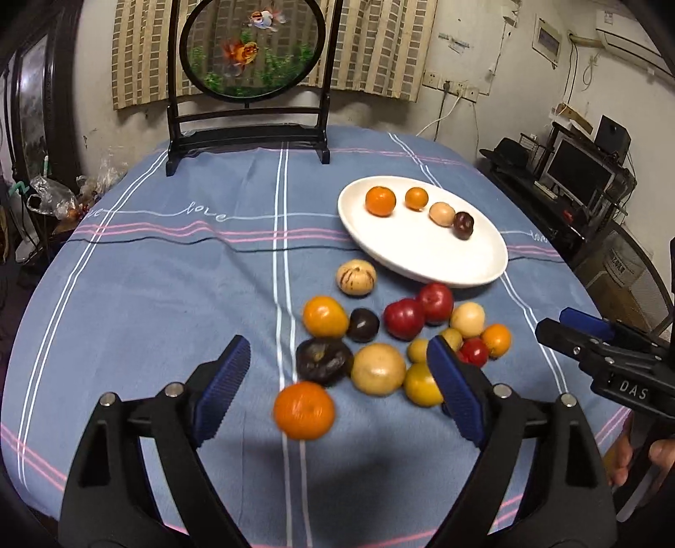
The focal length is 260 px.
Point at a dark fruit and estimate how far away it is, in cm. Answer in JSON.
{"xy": [364, 322], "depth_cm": 22.7}
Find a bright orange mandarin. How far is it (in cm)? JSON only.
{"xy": [303, 412], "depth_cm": 15.3}
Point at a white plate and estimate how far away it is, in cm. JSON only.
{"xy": [420, 250], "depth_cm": 33.3}
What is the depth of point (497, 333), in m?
0.220
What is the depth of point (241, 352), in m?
0.103
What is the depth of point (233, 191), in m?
0.385
